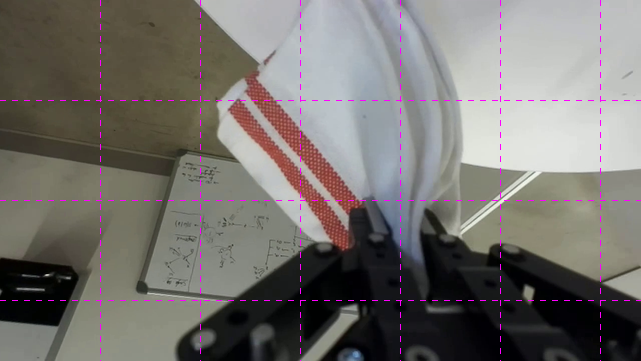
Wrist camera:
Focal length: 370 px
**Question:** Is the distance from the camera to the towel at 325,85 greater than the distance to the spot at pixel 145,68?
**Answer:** no

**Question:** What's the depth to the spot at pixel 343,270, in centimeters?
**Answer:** 11.8

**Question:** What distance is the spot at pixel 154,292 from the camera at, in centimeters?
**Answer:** 133.7

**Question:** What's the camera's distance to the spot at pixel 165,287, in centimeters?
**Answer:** 135.5

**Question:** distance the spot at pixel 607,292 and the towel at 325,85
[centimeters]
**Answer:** 12.7

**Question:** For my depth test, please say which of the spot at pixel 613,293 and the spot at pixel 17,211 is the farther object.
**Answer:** spot at pixel 17,211

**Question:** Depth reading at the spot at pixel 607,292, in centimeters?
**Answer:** 10.3

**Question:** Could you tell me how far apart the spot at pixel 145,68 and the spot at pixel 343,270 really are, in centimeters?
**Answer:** 139.2

